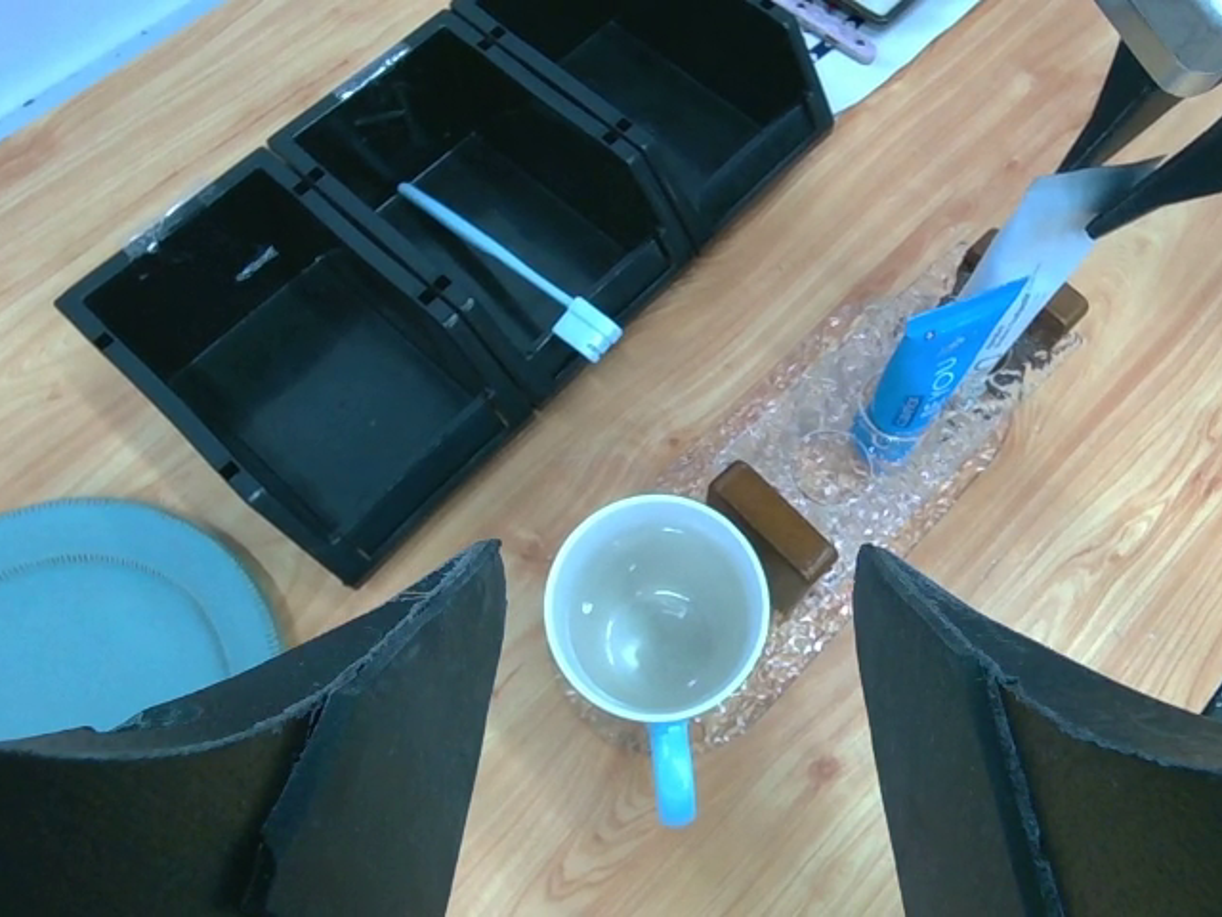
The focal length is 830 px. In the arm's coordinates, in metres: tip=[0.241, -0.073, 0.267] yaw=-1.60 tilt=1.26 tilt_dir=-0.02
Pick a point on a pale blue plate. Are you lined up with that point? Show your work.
Pale blue plate: pixel (33, 610)
Spot straight below the gripper: (689, 684)
Gap right in the picture ≈ -0.313 m
Gap up in the picture ≈ 0.037 m
Picture right, in the arm's axes = (cos(yaw), sin(yaw)) = (cos(-1.60), sin(-1.60)) = (-0.029, -1.000)
Picture up, in the arm's axes = (-sin(yaw), cos(yaw)) = (1.000, -0.029)
Move = gap right × picture right + gap up × picture up = -0.313 × (-0.029, -1.000) + 0.037 × (1.000, -0.029) = (0.046, 0.312) m
New position = tip + move = (0.241, -0.073) + (0.046, 0.312) = (0.287, 0.239) m
Length of the move = √(0.046² + 0.312²) = 0.315 m
Lined up (within 0.02 m)? 0.315 ≥ 0.02, so no
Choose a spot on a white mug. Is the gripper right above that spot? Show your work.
White mug: pixel (657, 610)
Spot straight below the gripper: (689, 684)
Gap right in the picture ≈ -0.015 m
Gap up in the picture ≈ 0.041 m
Picture right, in the arm's axes = (cos(yaw), sin(yaw)) = (cos(-1.60), sin(-1.60)) = (-0.029, -1.000)
Picture up, in the arm's axes = (-sin(yaw), cos(yaw)) = (1.000, -0.029)
Move = gap right × picture right + gap up × picture up = -0.015 × (-0.029, -1.000) + 0.041 × (1.000, -0.029) = (0.041, 0.014) m
New position = tip + move = (0.241, -0.073) + (0.041, 0.014) = (0.282, -0.059) m
Length of the move = √(0.041² + 0.014²) = 0.043 m
Lined up (within 0.02 m)? 0.043 ≥ 0.02, so no
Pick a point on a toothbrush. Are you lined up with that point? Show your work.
Toothbrush: pixel (466, 232)
Spot straight below the gripper: (689, 684)
Gap right in the picture ≈ -0.121 m
Gap up in the picture ≈ 0.238 m
Picture right, in the arm's axes = (cos(yaw), sin(yaw)) = (cos(-1.60), sin(-1.60)) = (-0.029, -1.000)
Picture up, in the arm's axes = (-sin(yaw), cos(yaw)) = (1.000, -0.029)
Move = gap right × picture right + gap up × picture up = -0.121 × (-0.029, -1.000) + 0.238 × (1.000, -0.029) = (0.242, 0.114) m
New position = tip + move = (0.241, -0.073) + (0.242, 0.114) = (0.483, 0.041) m
Length of the move = √(0.242² + 0.114²) = 0.268 m
Lined up (within 0.02 m)? 0.268 ≥ 0.02, so no
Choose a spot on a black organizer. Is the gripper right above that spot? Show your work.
Black organizer: pixel (300, 365)
Spot straight below the gripper: (689, 684)
Gap right in the picture ≈ -0.211 m
Gap up in the picture ≈ 0.172 m
Picture right, in the arm's axes = (cos(yaw), sin(yaw)) = (cos(-1.60), sin(-1.60)) = (-0.029, -1.000)
Picture up, in the arm's axes = (-sin(yaw), cos(yaw)) = (1.000, -0.029)
Move = gap right × picture right + gap up × picture up = -0.211 × (-0.029, -1.000) + 0.172 × (1.000, -0.029) = (0.178, 0.206) m
New position = tip + move = (0.241, -0.073) + (0.178, 0.206) = (0.419, 0.133) m
Length of the move = √(0.178² + 0.206²) = 0.272 m
Lined up (within 0.02 m)? 0.272 ≥ 0.02, so no
